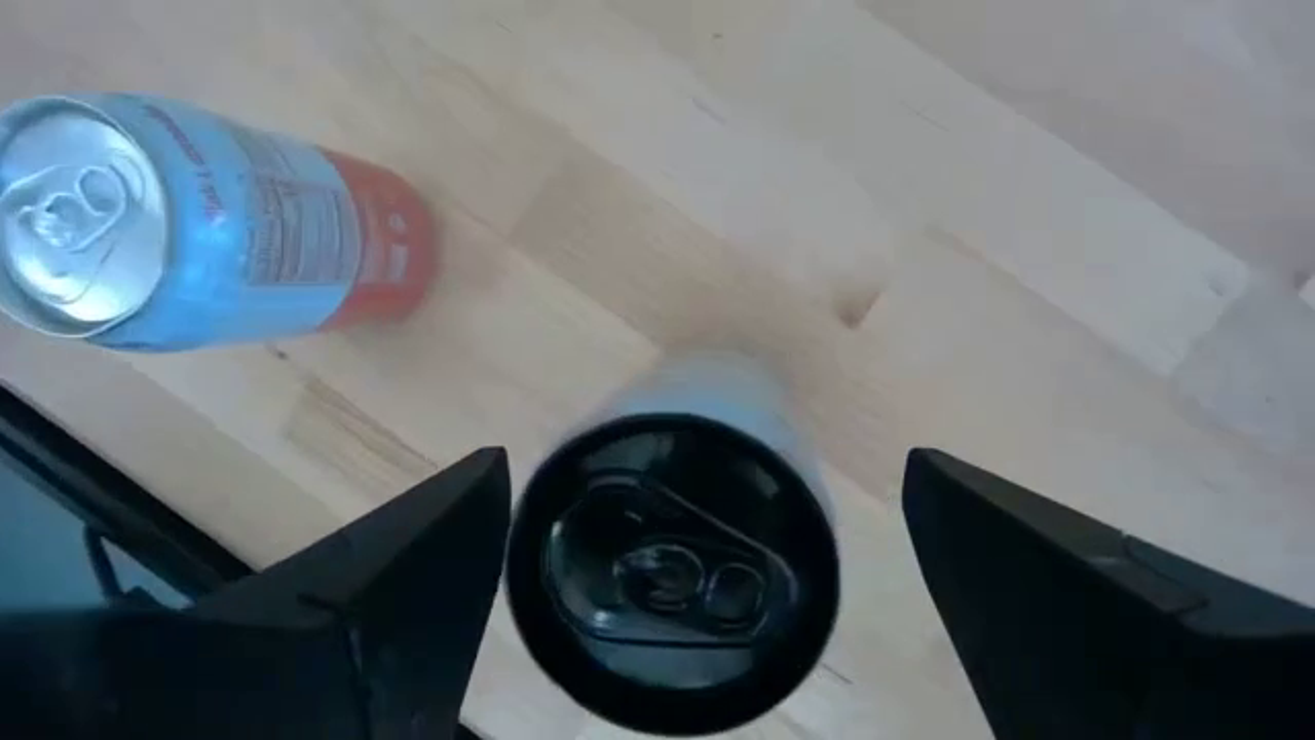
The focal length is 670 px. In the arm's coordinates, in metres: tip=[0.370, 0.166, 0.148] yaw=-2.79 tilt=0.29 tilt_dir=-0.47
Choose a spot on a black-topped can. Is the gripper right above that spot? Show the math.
Black-topped can: pixel (672, 566)
Going straight down, the gripper lands at: (720, 483)
Error right in the picture: about -0.007 m
Error up in the picture: about -0.012 m
Picture right, in the arm's axes = (cos(yaw), sin(yaw)) = (cos(-2.79), sin(-2.79)) = (-0.939, -0.344)
Picture up, in the arm's axes = (-sin(yaw), cos(yaw)) = (0.344, -0.939)
Move = error right * picture right + error up * picture up = -0.007 * (-0.939, -0.344) + (-0.012) * (0.344, -0.939) = (0.002, 0.014) m
Goal = tip + move = (0.370, 0.166) + (0.002, 0.014) = (0.372, 0.180) m
Distance to move = sqrt(0.002^2 + 0.014^2) = 0.014 m
Lined up (within 0.02 m)? 0.014 < 0.02, so yes
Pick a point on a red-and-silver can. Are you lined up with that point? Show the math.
Red-and-silver can: pixel (196, 227)
Going straight down, the gripper lands at: (720, 483)
Error right in the picture: about -0.126 m
Error up in the picture: about 0.044 m
Picture right, in the arm's axes = (cos(yaw), sin(yaw)) = (cos(-2.79), sin(-2.79)) = (-0.939, -0.344)
Picture up, in the arm's axes = (-sin(yaw), cos(yaw)) = (0.344, -0.939)
Move = error right * picture right + error up * picture up = -0.126 * (-0.939, -0.344) + 0.044 * (0.344, -0.939) = (0.133, 0.002) m
Goal = tip + move = (0.370, 0.166) + (0.133, 0.002) = (0.503, 0.168) m
Distance to move = sqrt(0.133^2 + 0.002^2) = 0.133 m
Lined up (within 0.02 m)? 0.133 >= 0.02, so no
